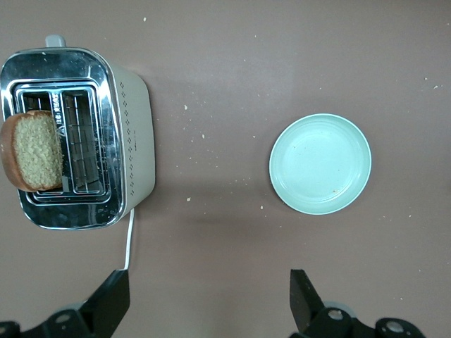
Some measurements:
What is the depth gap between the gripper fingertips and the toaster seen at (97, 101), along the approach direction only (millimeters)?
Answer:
about 202 mm
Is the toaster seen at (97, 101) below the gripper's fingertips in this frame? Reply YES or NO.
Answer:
NO
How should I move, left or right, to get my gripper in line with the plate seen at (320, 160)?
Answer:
right
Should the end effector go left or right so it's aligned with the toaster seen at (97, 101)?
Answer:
left
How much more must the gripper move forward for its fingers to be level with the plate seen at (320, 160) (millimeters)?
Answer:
about 380 mm
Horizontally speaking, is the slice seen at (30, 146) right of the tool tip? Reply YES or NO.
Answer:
NO
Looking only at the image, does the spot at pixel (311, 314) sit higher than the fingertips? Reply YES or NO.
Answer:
NO
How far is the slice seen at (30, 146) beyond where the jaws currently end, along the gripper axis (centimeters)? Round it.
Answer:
about 18 cm
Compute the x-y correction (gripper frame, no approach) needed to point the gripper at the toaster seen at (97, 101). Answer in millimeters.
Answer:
left: 160 mm, up: 137 mm
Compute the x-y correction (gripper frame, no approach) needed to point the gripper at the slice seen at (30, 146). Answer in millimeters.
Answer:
left: 239 mm, up: 79 mm
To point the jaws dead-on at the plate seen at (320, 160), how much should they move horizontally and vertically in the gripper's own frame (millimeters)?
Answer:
right: 192 mm, up: 53 mm
